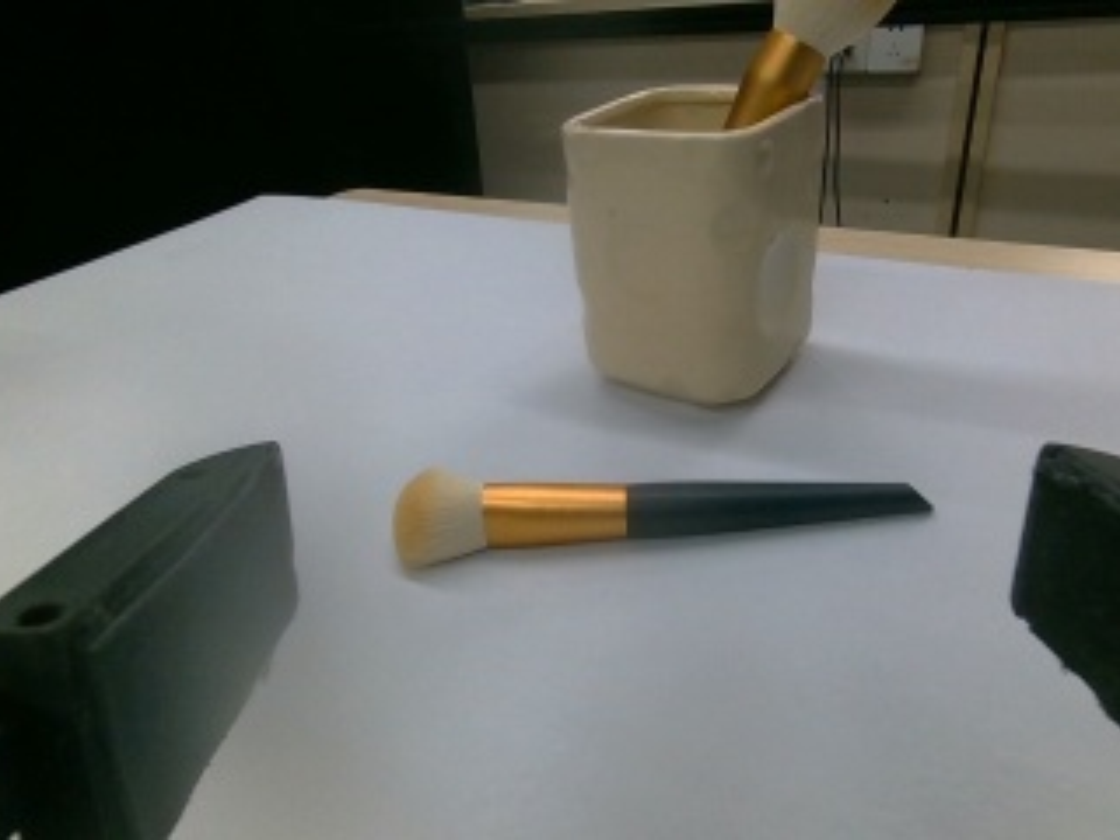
Getting the cream square cup at (x=694, y=197) to the makeup brush at (x=456, y=516) means moving it which way on screen, right or left? Answer in JSON. Answer: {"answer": "left"}
In this photo, which way must the makeup brush at (x=456, y=516) travel vertically to reach the cream square cup at (x=694, y=197): up or down? Answer in JSON. Answer: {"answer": "up"}
Based on the image, is the cream square cup at (x=694, y=197) more than 20cm across? Answer in JSON. Answer: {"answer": false}
